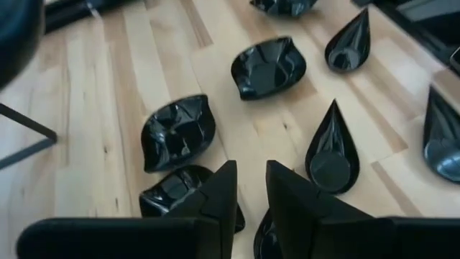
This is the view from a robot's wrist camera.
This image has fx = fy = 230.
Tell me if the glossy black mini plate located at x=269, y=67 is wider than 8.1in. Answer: no
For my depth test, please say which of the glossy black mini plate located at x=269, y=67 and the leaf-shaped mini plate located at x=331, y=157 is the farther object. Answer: the glossy black mini plate
